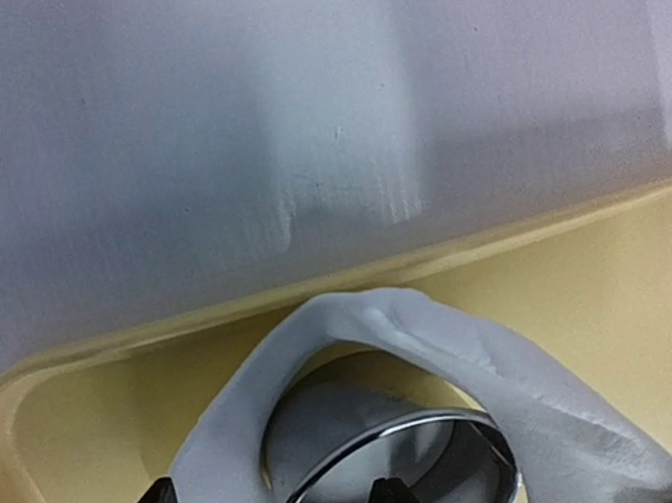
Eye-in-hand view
**Question:** Distance of the dough near (546,378) from the lens? Answer in cm. Answer in a sentence.
**Answer:** The camera is 7.9cm from the dough near (546,378).

**Question:** I need to know: is pixel (190,331) over 30cm from the camera?
**Answer:** No

**Question:** What's the depth of pixel (466,255) in this frame? Answer in cm. Tell me briefly.
**Answer:** 12.0cm or so.

**Question:** Tell me the distance from the viewpoint to pixel (220,437). Answer in cm. Answer in a sentence.
**Answer:** The depth is 10.1cm.

**Question:** Which is nearer to us in this shot, pixel (669,283) or pixel (107,72)? Answer in a sentence.
**Answer:** I'd say pixel (107,72).

**Question:** What's the distance from my viewpoint to pixel (553,76)? Answer in cm. Tell me briefly.
**Answer:** Maybe 12.0cm.

**Question:** what depth is pixel (539,495) at
Answer in cm. Answer in a sentence.
**Answer:** I'd say 8.1cm.

